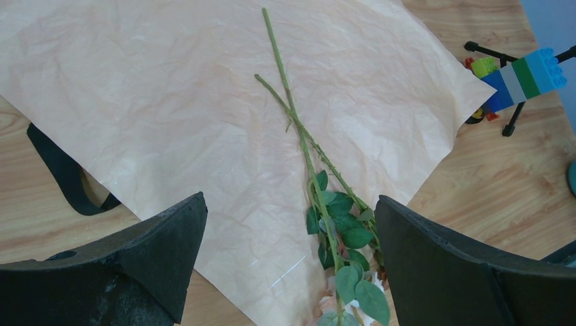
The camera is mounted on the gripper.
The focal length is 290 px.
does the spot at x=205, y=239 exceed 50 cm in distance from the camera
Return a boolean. false
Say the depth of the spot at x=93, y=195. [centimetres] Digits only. 29.6
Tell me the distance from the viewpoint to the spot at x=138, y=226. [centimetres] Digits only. 9.8
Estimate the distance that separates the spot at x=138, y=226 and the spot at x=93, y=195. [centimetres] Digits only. 25.0
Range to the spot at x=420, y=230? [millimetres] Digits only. 98
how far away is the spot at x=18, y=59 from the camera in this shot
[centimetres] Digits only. 29.9
